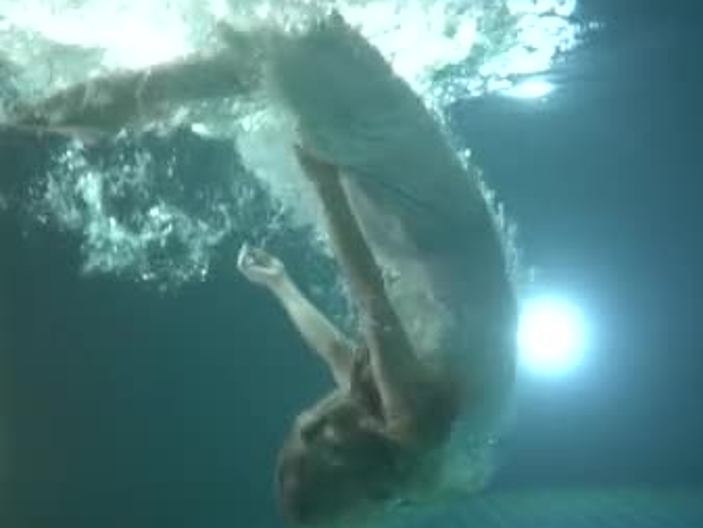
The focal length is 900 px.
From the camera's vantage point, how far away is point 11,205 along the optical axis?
60.2ft

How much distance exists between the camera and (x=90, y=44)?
10467 millimetres

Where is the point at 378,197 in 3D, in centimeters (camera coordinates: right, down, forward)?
(16, -39, 535)

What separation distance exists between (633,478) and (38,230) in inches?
517

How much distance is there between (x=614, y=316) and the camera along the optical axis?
66.8 ft

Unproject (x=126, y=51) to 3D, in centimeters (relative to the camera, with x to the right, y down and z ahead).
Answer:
(-265, -250, 1058)

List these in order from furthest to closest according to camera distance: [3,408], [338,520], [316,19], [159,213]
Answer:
[159,213]
[3,408]
[316,19]
[338,520]

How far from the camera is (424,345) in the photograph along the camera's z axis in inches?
200

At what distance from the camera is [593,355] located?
19572 millimetres

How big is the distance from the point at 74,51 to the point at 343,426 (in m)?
7.62

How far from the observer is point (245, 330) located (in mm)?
19493

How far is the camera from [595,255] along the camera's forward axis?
20.9m

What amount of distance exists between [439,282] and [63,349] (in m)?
14.7

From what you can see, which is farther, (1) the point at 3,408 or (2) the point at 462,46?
(1) the point at 3,408

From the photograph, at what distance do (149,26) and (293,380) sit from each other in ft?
35.6

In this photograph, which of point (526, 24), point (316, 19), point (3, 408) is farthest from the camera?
point (3, 408)

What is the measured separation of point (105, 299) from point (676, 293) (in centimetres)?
1237

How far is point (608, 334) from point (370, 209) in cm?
1580

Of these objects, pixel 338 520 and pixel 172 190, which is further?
pixel 172 190

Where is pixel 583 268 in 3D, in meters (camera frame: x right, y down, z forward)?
(5.28, 0.10, 20.87)

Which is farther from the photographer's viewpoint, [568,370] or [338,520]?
[568,370]

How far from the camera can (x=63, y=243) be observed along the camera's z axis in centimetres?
1874

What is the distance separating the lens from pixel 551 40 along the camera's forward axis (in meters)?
13.2
